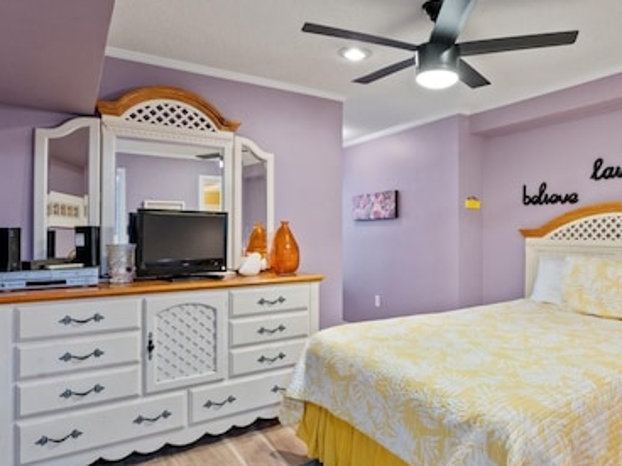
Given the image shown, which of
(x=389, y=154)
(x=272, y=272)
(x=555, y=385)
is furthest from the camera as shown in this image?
(x=389, y=154)

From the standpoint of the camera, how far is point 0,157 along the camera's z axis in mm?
2935

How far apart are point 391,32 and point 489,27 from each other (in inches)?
21.8

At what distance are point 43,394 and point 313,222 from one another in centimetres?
204

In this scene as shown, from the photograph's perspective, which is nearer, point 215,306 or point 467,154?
point 215,306

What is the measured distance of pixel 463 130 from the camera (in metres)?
4.05

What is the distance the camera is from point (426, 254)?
4437 millimetres

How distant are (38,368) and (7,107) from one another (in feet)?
4.96

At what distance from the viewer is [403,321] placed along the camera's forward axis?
99.4 inches

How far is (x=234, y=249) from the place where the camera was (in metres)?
3.42

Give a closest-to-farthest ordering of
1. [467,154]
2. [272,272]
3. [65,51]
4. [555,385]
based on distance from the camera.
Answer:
[555,385]
[65,51]
[272,272]
[467,154]

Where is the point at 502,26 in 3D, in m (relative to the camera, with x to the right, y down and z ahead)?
(1.06, -1.15, 2.31)

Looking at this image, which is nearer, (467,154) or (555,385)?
(555,385)

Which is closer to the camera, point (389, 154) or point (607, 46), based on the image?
point (607, 46)

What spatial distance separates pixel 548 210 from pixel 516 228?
0.37m

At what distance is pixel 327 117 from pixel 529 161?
182 cm

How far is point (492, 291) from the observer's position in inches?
158

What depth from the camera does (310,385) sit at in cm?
235

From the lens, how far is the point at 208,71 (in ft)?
11.1

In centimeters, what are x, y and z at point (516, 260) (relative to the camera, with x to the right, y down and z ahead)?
(188, 25, 375)

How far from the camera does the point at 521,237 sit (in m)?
3.72

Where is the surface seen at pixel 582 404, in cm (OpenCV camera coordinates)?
(89, 56, 129)

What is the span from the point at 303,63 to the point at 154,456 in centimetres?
260
